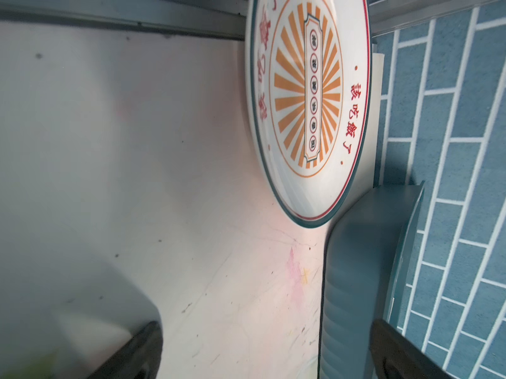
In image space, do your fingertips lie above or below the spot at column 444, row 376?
above
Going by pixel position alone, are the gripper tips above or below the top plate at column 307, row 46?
below
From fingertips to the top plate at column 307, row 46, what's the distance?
15.9 cm
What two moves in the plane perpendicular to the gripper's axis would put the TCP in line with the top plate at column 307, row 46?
right: 3.0 cm, up: 11.3 cm
